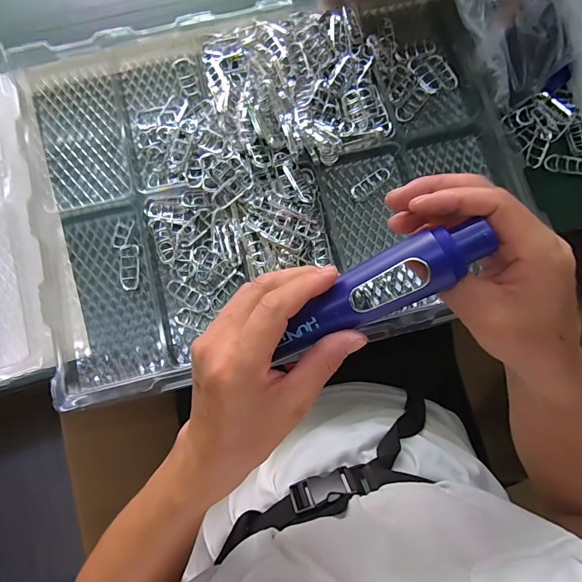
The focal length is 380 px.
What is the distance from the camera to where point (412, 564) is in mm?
271

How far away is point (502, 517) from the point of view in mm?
300

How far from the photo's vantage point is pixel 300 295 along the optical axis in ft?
0.72

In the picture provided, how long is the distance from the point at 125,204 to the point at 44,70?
21.3 cm

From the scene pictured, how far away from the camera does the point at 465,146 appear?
0.47m

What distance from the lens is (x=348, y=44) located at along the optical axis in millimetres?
465

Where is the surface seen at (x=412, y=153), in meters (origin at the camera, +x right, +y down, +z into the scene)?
(0.150, -0.171, 0.470)

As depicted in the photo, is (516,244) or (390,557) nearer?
(516,244)

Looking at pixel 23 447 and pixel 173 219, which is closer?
pixel 173 219

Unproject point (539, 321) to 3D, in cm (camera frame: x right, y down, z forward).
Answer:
(14.4, 1.8, 22.5)

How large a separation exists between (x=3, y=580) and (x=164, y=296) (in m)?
0.71

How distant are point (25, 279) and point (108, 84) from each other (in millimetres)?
263

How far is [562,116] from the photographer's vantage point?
0.47 metres

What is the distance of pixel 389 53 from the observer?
18.85 inches

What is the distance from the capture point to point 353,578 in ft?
0.90

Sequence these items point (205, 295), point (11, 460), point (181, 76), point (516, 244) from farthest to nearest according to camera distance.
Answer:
point (11, 460)
point (181, 76)
point (205, 295)
point (516, 244)

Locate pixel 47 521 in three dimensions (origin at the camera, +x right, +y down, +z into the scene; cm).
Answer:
(-48.5, 45.7, 72.6)

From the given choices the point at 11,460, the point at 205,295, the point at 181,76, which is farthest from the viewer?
the point at 11,460

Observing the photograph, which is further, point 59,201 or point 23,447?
point 23,447

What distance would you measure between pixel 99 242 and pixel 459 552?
44.9cm

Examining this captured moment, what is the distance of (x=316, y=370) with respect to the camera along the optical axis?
236 millimetres

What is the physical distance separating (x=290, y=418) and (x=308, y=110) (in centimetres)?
34.8

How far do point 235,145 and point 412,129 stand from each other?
0.734 ft
